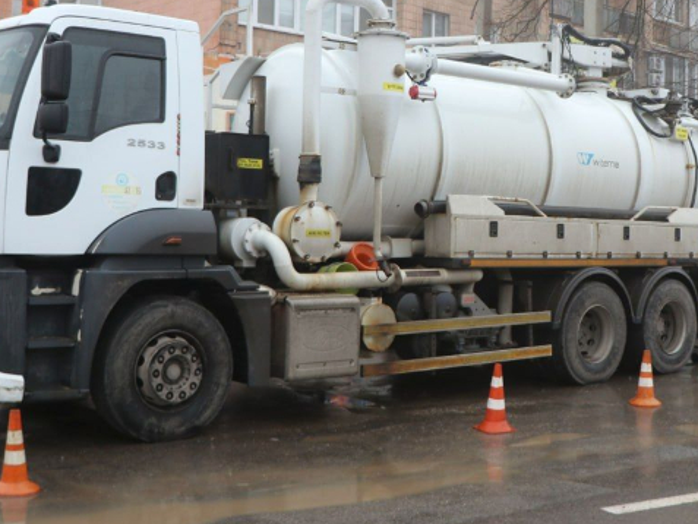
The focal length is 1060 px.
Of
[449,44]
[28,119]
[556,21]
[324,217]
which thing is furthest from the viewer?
[556,21]

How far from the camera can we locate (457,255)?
9.35 m

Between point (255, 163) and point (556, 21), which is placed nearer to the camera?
point (255, 163)

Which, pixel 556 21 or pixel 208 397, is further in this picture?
pixel 556 21

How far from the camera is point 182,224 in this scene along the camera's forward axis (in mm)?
7581

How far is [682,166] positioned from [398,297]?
181 inches

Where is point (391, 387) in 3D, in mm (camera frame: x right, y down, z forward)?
(425, 1246, 10715)

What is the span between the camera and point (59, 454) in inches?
288

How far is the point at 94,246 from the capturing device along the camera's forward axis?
722 cm

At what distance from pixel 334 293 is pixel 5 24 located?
323 cm

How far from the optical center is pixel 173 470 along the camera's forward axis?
6904 millimetres

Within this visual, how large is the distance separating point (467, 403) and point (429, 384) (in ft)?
3.77

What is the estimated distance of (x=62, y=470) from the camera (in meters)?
6.87

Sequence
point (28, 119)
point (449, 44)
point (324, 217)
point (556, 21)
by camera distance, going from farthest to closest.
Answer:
point (556, 21), point (449, 44), point (324, 217), point (28, 119)

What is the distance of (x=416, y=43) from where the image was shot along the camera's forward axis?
10.3m

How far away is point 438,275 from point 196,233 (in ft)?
8.57

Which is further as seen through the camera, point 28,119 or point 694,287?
point 694,287

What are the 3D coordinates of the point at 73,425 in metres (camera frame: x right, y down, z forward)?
(-2.11, 1.25, 8.25)

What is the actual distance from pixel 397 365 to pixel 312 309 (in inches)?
45.5

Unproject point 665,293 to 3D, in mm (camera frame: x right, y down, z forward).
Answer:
(3478, 344, 11718)

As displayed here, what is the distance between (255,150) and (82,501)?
3338 millimetres

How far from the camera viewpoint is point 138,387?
748 cm

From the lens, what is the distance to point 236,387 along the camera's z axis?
34.2 feet
